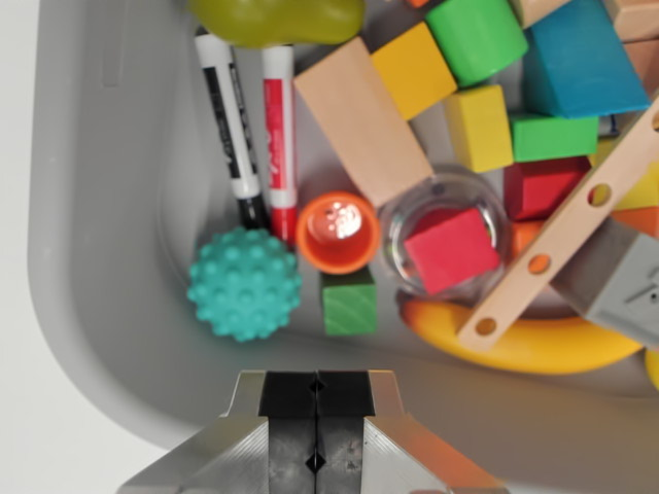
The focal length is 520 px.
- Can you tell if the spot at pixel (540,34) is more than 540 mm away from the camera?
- no
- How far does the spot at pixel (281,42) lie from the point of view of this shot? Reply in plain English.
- The spot at pixel (281,42) is at a depth of 273 mm.
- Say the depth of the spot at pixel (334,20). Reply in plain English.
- The spot at pixel (334,20) is at a depth of 275 mm.
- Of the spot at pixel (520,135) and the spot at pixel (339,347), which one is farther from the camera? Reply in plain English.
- Between the spot at pixel (520,135) and the spot at pixel (339,347), the one that lies farther from the camera is the spot at pixel (339,347).
